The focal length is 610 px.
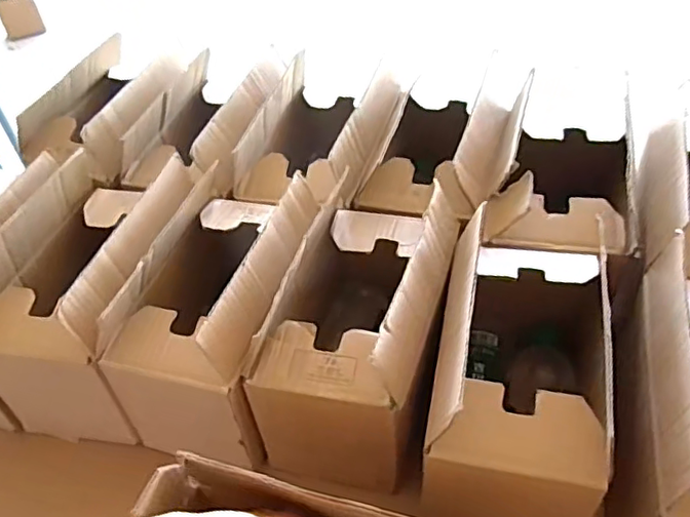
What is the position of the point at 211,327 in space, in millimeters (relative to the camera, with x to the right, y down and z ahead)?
(-108, 56, 490)

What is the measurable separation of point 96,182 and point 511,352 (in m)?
0.494

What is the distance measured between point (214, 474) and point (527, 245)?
0.355 metres

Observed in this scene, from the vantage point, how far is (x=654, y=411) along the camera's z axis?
1.544ft

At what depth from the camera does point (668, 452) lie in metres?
0.427

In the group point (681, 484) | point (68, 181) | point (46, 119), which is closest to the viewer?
point (681, 484)

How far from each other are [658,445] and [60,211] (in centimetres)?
58.7

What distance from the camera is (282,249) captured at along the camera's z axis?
56.4cm

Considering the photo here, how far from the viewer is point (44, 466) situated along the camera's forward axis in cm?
68.2

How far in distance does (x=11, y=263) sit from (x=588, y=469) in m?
0.541

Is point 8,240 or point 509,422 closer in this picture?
point 509,422

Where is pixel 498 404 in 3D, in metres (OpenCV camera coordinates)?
(0.118, 0.112, 0.474)

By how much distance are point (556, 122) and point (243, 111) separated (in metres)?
0.355

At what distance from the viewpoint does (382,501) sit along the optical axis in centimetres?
60.6

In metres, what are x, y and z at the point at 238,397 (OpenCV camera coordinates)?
(-0.091, 0.119, 0.521)

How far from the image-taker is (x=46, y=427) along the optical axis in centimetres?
62.8

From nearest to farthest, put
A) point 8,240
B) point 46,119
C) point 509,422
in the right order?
point 509,422 < point 8,240 < point 46,119

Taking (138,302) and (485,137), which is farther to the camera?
(485,137)

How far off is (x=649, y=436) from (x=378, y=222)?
309 mm

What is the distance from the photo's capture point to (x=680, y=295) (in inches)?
18.59

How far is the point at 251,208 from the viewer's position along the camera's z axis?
0.658 m

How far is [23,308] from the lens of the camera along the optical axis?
22.01 inches

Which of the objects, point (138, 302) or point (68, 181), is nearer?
point (138, 302)
